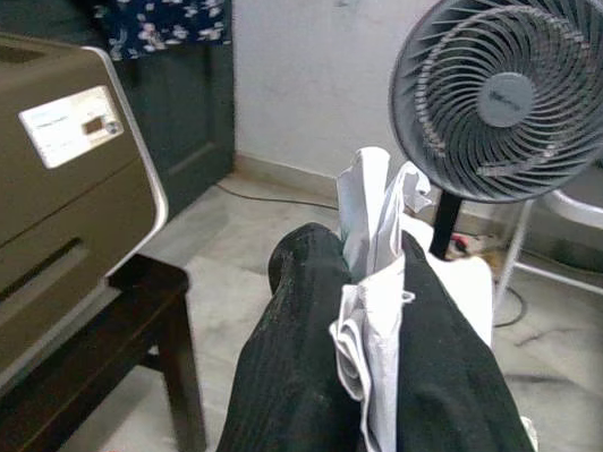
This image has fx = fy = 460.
**please estimate depth for pixel <576, 137>
(Unit: centimeters) Just the number.**
51.1

**camera to pixel <171, 437> distance pls
(Unit: centimeters) Just the number.**
85.1

**depth of pixel <585, 373> relative to pixel <329, 237>, how much more
(Unit: centimeters) Just the number.**
93.6

**In terms of depth, which comes first from the camera: pixel <144, 33> or pixel <520, 94>?**
pixel <520, 94>

**How far away does pixel <110, 258> sit from the point where this was shot? (Unit: centimeters) Just the number.**
46.1

**How far would I have to move to get from pixel <110, 258> to pixel <144, 33> in a straight line? (Unit: centimeters) Just the number.**
72.0

